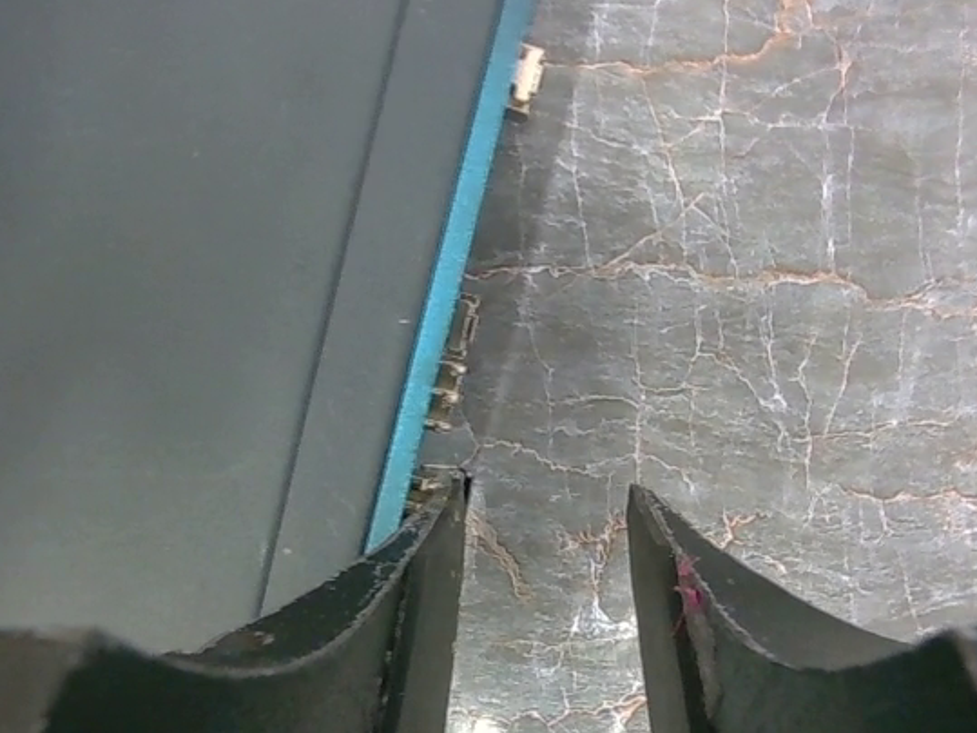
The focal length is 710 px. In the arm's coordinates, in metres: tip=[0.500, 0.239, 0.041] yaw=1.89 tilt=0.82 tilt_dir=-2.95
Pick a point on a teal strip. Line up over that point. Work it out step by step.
Teal strip: pixel (399, 447)
Spot straight below the gripper: (531, 482)
Gap right in the image ≈ -0.029 m
Gap up in the image ≈ 0.015 m
Image right, in the arm's axes = (cos(yaw), sin(yaw)) = (cos(1.89), sin(1.89)) = (-0.314, 0.949)
Image up, in the arm's axes = (-sin(yaw), cos(yaw)) = (-0.949, -0.314)
Move = gap right * image right + gap up * image up = -0.029 * (-0.314, 0.949) + 0.015 * (-0.949, -0.314) = (-0.005, -0.032) m
Target = tip + move = (0.500, 0.239) + (-0.005, -0.032) = (0.495, 0.207) m
Length of the move = sqrt((-0.005)^2 + (-0.032)^2) = 0.032 m
Already lined up (within 0.02 m)? 0.032 >= 0.02, so no
